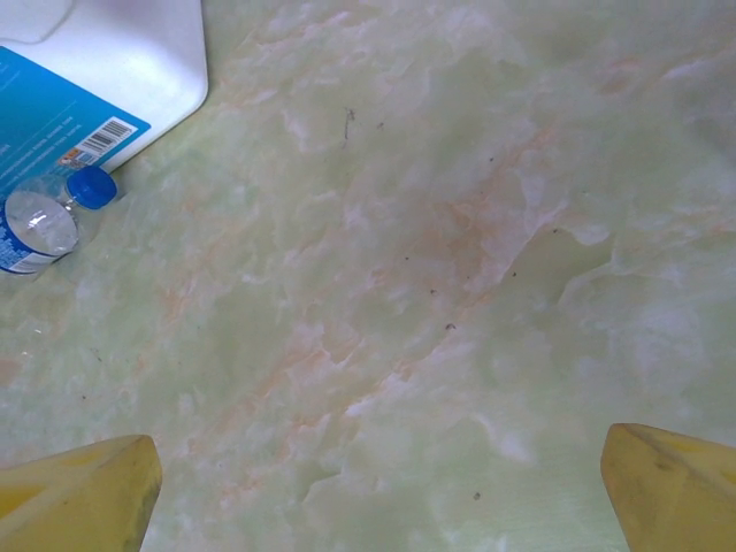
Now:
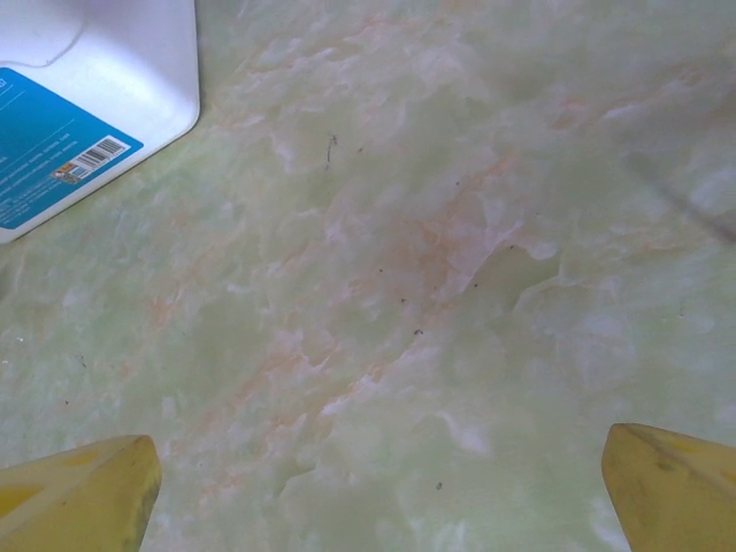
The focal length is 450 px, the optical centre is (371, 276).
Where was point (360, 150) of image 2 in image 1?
[381, 124]
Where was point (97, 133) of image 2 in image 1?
[101, 115]
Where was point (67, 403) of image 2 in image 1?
[84, 397]
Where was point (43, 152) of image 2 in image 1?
[46, 138]
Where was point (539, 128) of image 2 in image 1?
[586, 93]
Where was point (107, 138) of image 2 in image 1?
[112, 120]
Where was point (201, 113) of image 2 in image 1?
[210, 89]
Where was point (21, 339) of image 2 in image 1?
[37, 332]
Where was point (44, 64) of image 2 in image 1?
[38, 40]
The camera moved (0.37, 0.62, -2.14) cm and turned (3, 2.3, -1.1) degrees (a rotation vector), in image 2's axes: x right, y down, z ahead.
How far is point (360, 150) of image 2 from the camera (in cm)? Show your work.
In image 1: (381, 124)
Lens distortion: small
Corrected for the turn = (381, 124) rotated by (-3, -2.3, 1.1) degrees = (366, 150)
Disparity in x = 366 − 360 = 6 px, too small to triangulate
Depth ≈ 27.8 cm
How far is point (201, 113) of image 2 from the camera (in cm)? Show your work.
In image 1: (210, 89)
Lens distortion: small
Corrected for the turn = (210, 89) rotated by (-3, -2.3, 1.1) degrees = (196, 110)
Disparity in x = 196 − 201 = -5 px, too small to triangulate
Depth ≈ 36.4 cm
